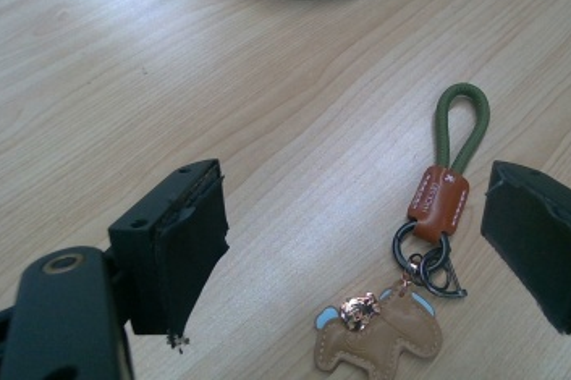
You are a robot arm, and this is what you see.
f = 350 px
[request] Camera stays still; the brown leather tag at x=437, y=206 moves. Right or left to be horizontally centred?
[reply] Left.
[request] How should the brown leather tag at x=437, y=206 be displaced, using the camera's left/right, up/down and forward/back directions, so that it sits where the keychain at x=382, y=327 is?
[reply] 3.1 cm to the left, then 5.5 cm down, then 1.8 cm back.
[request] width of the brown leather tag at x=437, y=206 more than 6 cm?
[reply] No.
